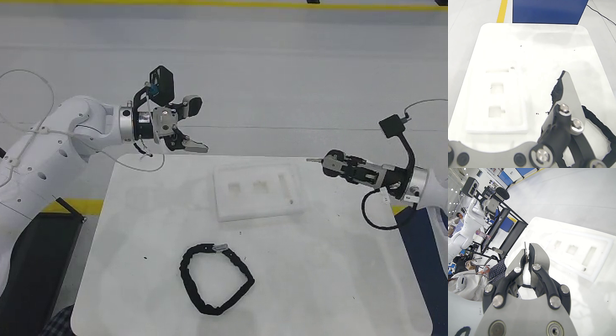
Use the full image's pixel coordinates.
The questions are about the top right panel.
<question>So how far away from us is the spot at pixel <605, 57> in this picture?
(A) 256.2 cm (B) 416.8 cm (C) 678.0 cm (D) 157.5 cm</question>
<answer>(D)</answer>
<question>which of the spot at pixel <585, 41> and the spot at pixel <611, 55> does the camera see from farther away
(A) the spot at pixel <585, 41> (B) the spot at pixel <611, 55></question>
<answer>(B)</answer>
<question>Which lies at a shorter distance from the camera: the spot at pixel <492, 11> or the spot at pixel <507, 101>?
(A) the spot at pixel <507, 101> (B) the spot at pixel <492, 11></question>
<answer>(A)</answer>
